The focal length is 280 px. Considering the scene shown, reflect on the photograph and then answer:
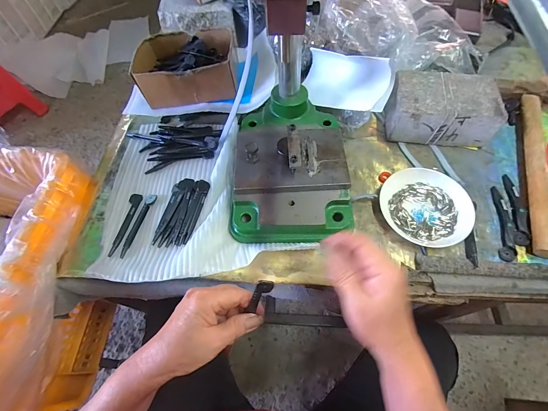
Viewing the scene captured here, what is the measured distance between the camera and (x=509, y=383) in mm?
725

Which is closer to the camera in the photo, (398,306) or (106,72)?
(398,306)

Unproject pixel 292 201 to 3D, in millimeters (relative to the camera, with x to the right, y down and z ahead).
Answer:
(24, -5, 363)

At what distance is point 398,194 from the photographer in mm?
402

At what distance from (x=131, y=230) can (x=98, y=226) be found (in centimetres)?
5.1

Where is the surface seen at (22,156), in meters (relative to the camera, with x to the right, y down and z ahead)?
(-0.361, -0.070, 0.417)

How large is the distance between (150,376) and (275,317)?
0.515 meters

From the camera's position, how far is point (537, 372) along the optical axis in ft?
2.404

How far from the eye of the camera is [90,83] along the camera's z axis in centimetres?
125.9

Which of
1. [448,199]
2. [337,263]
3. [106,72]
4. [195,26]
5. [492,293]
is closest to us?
[337,263]

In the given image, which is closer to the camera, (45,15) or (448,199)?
(448,199)

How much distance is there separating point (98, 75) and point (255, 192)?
133.3 centimetres

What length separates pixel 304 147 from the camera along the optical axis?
0.387m

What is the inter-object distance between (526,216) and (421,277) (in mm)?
170

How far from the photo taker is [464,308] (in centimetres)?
44.4

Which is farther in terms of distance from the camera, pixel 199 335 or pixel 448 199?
pixel 448 199

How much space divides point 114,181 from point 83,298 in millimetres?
168

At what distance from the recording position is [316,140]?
395mm

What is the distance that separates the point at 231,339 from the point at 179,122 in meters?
0.368

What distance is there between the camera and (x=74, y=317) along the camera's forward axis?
0.464m

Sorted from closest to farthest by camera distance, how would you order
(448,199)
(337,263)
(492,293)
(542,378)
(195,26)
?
1. (337,263)
2. (492,293)
3. (448,199)
4. (195,26)
5. (542,378)

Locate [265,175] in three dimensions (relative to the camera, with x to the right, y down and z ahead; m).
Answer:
(-0.010, -0.039, 0.373)

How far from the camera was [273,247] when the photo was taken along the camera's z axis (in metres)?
0.348
